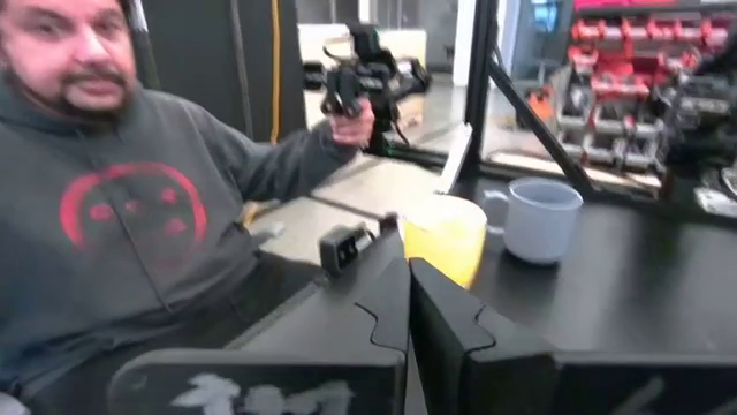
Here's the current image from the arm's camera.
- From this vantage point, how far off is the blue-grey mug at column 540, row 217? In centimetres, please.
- ~45.0cm
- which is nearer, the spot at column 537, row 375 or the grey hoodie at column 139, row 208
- the spot at column 537, row 375
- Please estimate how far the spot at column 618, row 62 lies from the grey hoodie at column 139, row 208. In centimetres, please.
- ~219.4cm
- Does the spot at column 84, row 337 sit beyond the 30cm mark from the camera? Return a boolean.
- true
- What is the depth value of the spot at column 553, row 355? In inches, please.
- ~1.4in
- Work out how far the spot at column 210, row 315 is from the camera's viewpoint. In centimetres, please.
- ~69.1cm
